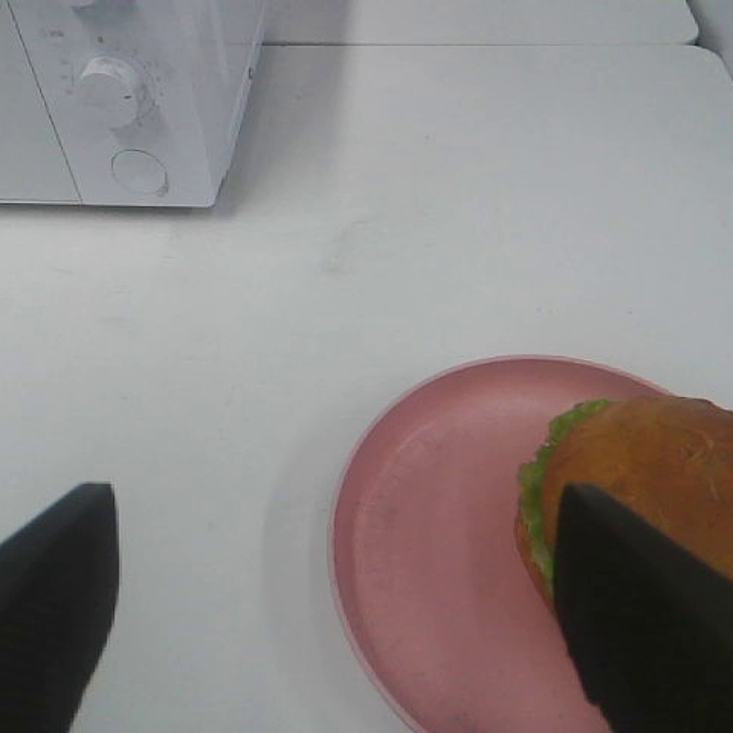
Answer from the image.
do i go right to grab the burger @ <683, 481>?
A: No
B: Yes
B
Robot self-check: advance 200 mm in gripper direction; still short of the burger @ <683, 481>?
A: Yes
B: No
B
